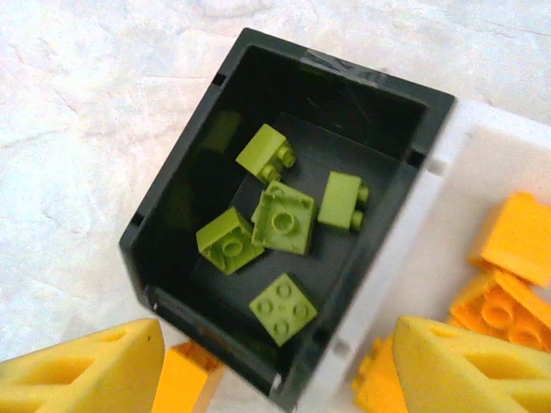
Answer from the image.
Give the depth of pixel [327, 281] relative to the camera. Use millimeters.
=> 225 millimeters from the camera.
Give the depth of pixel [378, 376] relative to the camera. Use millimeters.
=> 166 millimeters from the camera.
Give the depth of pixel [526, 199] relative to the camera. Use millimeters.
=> 175 millimeters from the camera.
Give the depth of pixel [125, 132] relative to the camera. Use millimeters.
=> 298 millimeters from the camera.
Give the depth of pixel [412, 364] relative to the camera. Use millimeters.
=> 81 millimeters from the camera.
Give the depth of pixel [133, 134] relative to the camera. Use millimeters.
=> 295 millimeters from the camera.
